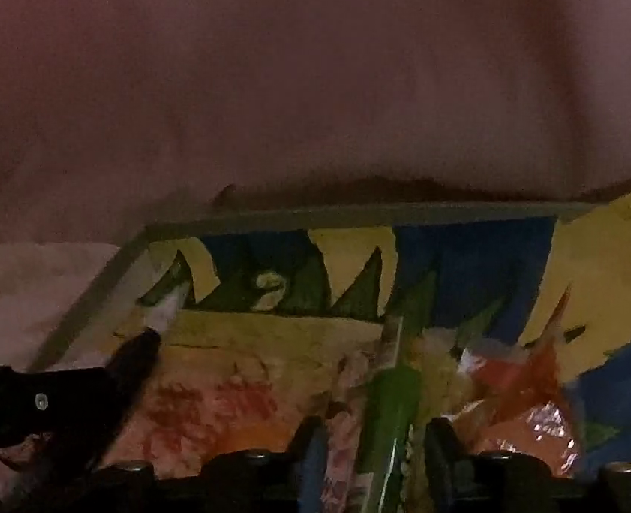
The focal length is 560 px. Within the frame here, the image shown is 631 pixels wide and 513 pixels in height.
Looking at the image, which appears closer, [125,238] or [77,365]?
[77,365]

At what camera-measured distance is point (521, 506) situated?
2.87 inches

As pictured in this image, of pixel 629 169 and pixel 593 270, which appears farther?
pixel 629 169

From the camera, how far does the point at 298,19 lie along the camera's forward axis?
0.434m

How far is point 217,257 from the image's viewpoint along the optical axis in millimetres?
373

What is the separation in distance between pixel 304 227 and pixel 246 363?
0.367ft

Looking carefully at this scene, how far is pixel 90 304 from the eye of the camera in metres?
0.328

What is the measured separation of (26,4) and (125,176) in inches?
8.47

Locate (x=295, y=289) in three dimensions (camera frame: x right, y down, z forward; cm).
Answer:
(-1.2, 2.0, 34.2)

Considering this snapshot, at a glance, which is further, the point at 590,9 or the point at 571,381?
the point at 590,9

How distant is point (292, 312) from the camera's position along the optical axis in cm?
32.4

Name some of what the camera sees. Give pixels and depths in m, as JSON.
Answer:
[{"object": "green snack tube", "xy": [396, 417], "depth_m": 0.190}]

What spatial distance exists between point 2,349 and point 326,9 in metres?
0.344

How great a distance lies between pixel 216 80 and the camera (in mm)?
482

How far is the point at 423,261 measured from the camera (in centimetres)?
32.8

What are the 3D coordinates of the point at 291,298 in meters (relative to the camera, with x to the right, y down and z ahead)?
(-0.014, 0.025, 0.336)

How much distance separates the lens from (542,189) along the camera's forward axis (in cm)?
37.9

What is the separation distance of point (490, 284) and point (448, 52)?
0.186 meters
